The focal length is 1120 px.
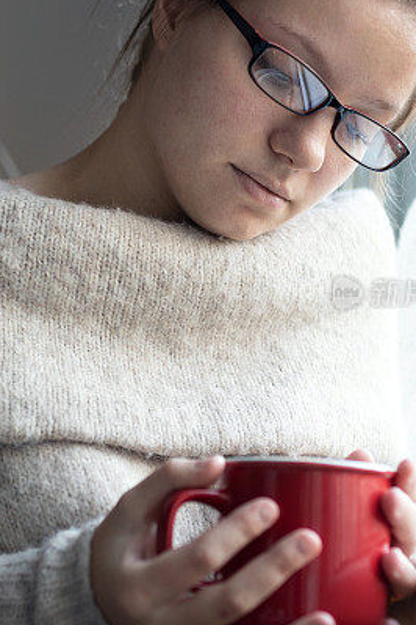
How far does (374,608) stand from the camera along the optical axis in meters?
0.62

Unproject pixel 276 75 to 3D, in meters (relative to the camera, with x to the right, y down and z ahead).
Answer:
(0.05, -0.16, 0.78)

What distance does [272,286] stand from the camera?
85 centimetres

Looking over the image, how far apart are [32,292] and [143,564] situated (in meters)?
0.29

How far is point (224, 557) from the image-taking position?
55 centimetres

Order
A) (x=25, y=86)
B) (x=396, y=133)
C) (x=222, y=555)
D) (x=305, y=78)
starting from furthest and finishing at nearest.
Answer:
1. (x=25, y=86)
2. (x=396, y=133)
3. (x=305, y=78)
4. (x=222, y=555)

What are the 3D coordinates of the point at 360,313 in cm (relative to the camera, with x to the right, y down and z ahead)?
(12, 0, 92)

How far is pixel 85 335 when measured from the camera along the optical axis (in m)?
0.81

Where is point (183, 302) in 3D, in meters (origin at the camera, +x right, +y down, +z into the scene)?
(-0.02, -0.01, 0.82)

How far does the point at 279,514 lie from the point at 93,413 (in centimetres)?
23

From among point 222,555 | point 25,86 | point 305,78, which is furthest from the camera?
point 25,86

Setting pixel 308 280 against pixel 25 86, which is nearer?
pixel 308 280

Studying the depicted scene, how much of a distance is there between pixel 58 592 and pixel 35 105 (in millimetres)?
1944

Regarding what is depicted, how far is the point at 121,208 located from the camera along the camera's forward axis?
91 cm

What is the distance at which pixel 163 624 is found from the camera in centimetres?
58

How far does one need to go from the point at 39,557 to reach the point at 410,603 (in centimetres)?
22

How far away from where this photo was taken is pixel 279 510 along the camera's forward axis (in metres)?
0.58

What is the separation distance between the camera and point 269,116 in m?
0.79

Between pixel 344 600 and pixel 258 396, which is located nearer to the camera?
pixel 344 600

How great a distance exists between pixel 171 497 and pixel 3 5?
2078 mm

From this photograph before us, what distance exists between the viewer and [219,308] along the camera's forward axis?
833 millimetres

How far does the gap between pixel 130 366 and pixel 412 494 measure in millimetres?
240

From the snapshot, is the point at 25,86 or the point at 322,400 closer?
the point at 322,400
